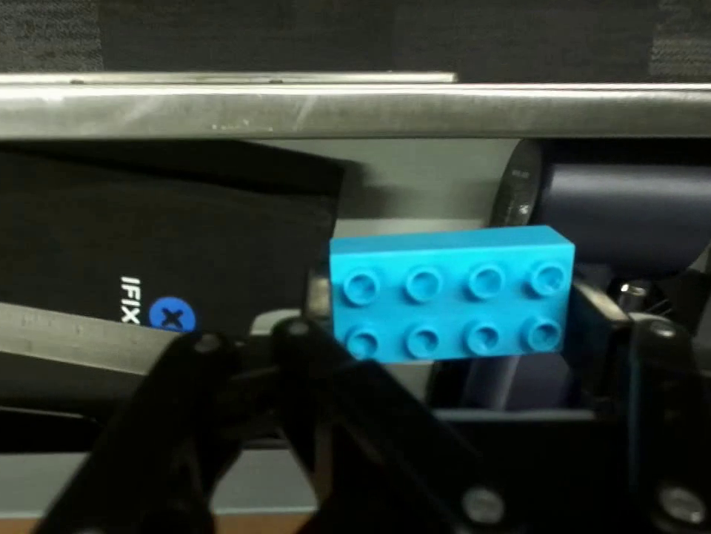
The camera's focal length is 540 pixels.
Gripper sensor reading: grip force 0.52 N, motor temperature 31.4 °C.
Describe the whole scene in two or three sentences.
A black robotic gripper holds a bright blue toy brick with eight round studs. Behind it is what looks like an open drawer with a metal edge, containing a flat black item with a blue logo, a metal ruler-like strip and a dark cylindrical object. A dark textured surface runs along the top of the view.
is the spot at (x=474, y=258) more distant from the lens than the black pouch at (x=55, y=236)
no
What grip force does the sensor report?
0.52 N
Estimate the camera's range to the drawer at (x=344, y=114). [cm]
The camera is 17cm from the drawer at (x=344, y=114).
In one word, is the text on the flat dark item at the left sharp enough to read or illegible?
Readable
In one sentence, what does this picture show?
A black gripper is holding a blue toy building brick above a drawer-like space with tools and dark items in it.
